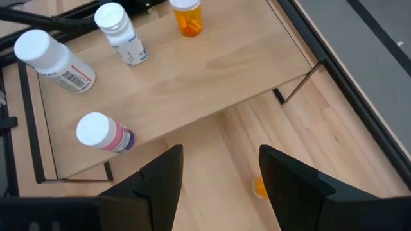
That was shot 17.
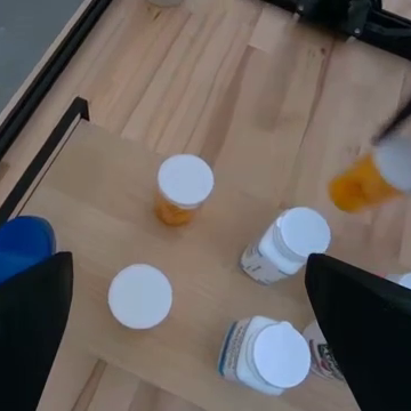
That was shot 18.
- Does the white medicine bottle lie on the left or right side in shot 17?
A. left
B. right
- A
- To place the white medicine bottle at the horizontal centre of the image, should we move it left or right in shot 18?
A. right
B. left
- B
